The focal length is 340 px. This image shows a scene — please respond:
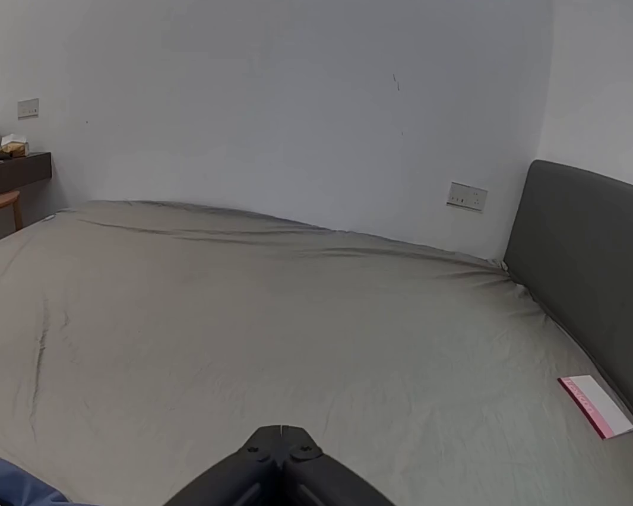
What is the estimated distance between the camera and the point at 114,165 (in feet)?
4.491

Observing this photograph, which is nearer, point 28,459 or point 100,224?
point 28,459

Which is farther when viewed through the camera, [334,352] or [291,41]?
[291,41]

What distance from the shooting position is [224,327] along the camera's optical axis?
66.7 centimetres

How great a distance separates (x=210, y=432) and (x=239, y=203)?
112.4 cm

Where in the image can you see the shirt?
[36, 503]

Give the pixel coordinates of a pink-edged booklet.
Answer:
(594, 404)

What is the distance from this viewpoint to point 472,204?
138.0 centimetres

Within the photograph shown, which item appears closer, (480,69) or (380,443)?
(380,443)

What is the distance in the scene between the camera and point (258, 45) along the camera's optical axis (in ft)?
3.907

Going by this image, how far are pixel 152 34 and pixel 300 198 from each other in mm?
992

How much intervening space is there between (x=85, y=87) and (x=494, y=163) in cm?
188.6

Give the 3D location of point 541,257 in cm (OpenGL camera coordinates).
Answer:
(86.0, 0.3, -111.2)

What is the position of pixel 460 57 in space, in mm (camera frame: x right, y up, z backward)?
(599, 806, -1173)

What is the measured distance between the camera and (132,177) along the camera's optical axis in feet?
4.560

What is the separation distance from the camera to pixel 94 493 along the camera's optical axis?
0.276 meters

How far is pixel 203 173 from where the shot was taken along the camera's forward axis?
1380 mm

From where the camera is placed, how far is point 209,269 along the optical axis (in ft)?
2.966

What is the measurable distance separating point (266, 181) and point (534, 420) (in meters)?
1.243
